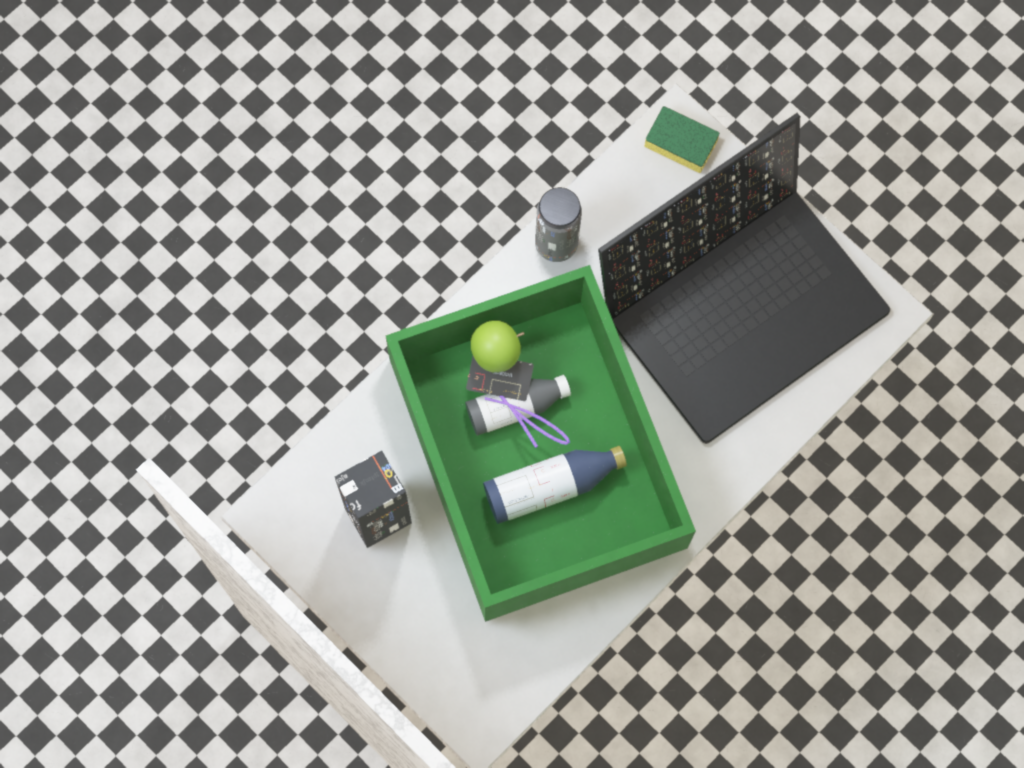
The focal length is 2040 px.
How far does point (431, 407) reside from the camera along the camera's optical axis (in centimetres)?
288.4

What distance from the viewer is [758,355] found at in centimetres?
290.0

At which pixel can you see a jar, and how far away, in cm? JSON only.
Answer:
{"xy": [558, 224], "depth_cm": 280.5}

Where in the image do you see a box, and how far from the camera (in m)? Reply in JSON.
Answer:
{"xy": [374, 498], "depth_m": 2.645}

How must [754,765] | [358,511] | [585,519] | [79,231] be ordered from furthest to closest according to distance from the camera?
[79,231] > [754,765] > [585,519] > [358,511]

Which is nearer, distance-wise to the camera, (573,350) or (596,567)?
(596,567)

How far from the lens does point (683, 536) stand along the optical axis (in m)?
2.724

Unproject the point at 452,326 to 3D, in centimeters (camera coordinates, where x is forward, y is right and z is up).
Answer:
(281.6, -8.2, 7.9)

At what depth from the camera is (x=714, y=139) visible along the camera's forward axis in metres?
2.969

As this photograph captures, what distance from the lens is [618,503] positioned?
2849 millimetres

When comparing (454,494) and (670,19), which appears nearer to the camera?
(454,494)

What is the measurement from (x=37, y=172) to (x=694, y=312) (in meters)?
1.405

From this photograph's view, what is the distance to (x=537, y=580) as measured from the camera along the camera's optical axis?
2.700 m

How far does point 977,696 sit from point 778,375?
893 millimetres

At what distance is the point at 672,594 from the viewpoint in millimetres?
3509

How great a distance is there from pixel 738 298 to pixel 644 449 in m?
0.276

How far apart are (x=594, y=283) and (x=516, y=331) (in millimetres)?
162

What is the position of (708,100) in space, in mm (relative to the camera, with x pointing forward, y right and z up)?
(3760, 362, 523)

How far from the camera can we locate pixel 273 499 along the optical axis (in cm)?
284.9
